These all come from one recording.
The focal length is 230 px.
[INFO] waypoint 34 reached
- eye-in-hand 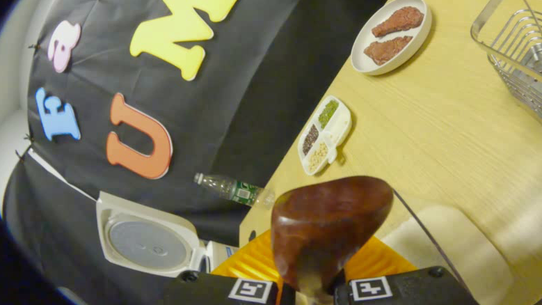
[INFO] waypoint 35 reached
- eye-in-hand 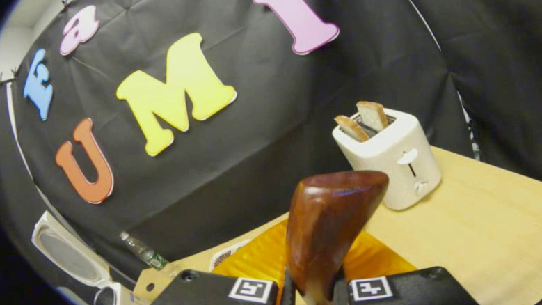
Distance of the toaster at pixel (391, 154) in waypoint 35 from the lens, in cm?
29.2 centimetres

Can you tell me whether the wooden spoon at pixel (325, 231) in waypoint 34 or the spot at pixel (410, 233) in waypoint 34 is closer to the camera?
The wooden spoon at pixel (325, 231) in waypoint 34

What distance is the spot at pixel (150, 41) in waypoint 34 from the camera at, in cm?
56.5 centimetres

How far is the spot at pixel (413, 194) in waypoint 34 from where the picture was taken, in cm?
20.9 centimetres

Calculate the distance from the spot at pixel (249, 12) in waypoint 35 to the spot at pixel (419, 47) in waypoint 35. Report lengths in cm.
62.1 centimetres

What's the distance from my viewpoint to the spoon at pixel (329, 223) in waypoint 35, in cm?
6.3 centimetres

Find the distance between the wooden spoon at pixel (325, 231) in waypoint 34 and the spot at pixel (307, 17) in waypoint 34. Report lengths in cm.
64.2 centimetres

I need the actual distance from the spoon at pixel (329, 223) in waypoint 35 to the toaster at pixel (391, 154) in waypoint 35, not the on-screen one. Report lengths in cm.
27.8 centimetres

